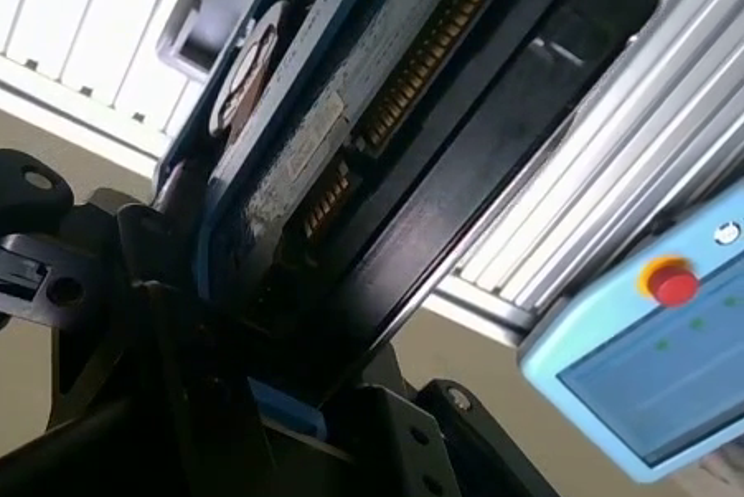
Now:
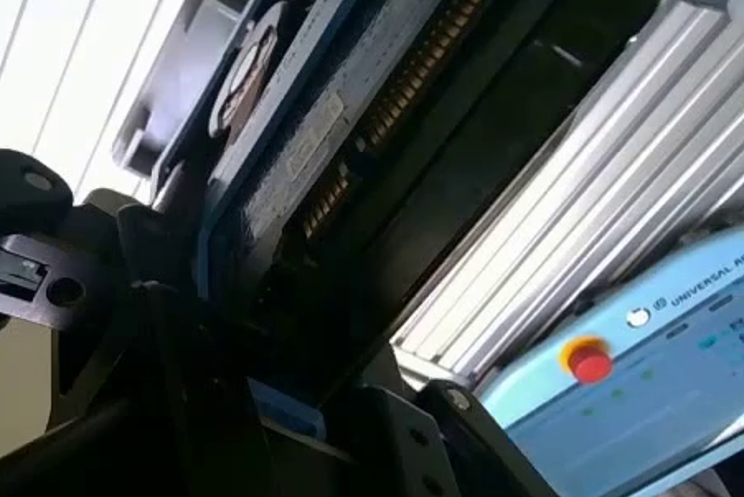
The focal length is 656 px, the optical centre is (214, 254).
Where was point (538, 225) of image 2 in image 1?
[616, 135]
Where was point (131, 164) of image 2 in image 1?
[177, 61]
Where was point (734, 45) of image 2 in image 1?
out of view
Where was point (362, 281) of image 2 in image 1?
moved
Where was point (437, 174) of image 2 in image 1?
moved
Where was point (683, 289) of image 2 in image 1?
out of view
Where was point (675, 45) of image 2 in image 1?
out of view
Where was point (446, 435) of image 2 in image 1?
on the gripper
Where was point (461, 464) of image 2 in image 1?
on the gripper
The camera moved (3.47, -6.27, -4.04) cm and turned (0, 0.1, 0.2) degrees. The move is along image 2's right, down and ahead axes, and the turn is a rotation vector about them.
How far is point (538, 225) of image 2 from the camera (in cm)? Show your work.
In image 1: (616, 135)
Lens distortion: small
Without the rotation = (616, 135) rotated by (0, -0.1, -0.2) degrees = (614, 134)
Shift in y = 134 - 225 = -91 px
Pixels from centre = 134 - 254 = -120 px
Depth = (focal length * move down - pixels from centre * move ahead) / shift = (656 * (-6.27) - (-120) * (-4.04)) / (-91) = (-4113.12 - 484.8) / (-91) = -4597.92 / (-91) = 50.5 cm
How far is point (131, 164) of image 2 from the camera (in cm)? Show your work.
In image 1: (177, 61)
Lens distortion: small
Without the rotation = (177, 61) rotated by (0, -0.1, -0.2) degrees = (175, 61)
Shift in y = 61 - 164 = -103 px
Pixels from centre = 61 - 254 = -193 px
Depth = (focal length * move down - pixels from centre * move ahead) / shift = (656 * (-6.27) - (-193) * (-4.04)) / (-103) = (-4113.12 - 779.72) / (-103) = -4892.84 / (-103) = 47.5 cm
